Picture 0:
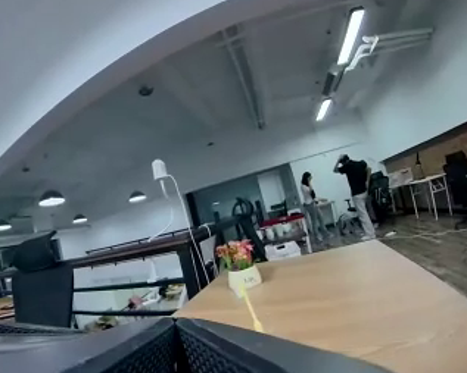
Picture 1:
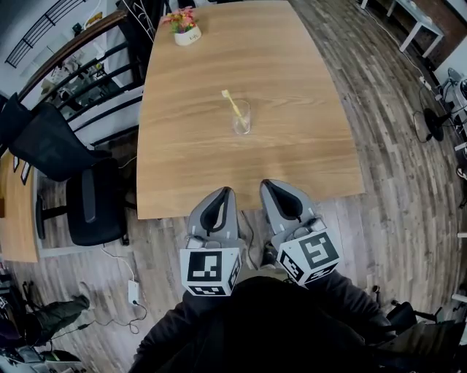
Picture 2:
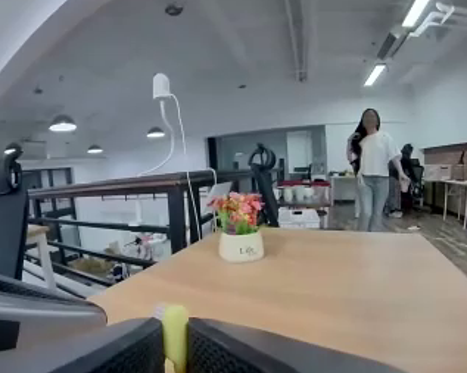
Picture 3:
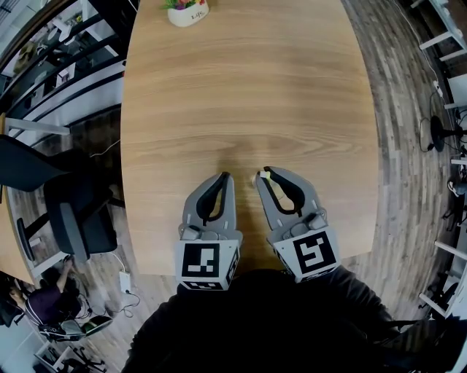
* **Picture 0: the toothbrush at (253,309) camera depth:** 0.63 meters
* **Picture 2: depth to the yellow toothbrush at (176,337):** 0.09 meters
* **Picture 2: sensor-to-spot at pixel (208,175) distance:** 1.14 meters
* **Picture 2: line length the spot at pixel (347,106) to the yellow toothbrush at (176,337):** 6.22 meters
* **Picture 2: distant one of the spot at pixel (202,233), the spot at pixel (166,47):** the spot at pixel (166,47)
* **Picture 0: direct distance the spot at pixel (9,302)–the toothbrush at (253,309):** 1.71 meters
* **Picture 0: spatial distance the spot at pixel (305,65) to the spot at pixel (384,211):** 3.39 meters
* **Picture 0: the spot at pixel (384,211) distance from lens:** 4.58 meters
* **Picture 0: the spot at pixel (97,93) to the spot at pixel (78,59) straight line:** 0.32 meters
